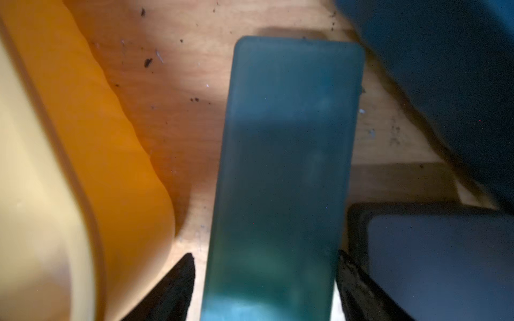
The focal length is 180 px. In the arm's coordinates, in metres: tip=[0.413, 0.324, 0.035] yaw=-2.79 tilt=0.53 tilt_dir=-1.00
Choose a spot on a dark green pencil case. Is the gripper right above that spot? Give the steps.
Dark green pencil case: at (283, 166)
Going straight down, the gripper lands at: (269, 263)
Offset right in the image ≈ 0.007 m
Offset up in the image ≈ 0.048 m
Image right, in the arm's axes = (cos(yaw), sin(yaw)) = (cos(-2.79), sin(-2.79)) = (-0.939, -0.344)
Image up, in the arm's axes = (-sin(yaw), cos(yaw)) = (0.344, -0.939)
Move = offset right × image right + offset up × image up = 0.007 × (-0.939, -0.344) + 0.048 × (0.344, -0.939) = (0.010, -0.047) m
New position = tip + move = (0.413, 0.324) + (0.010, -0.047) = (0.423, 0.277) m
Length of the move = √(0.010² + (-0.047)²) = 0.048 m
Lined up (within 0.02 m)? 0.048 ≥ 0.02, so no
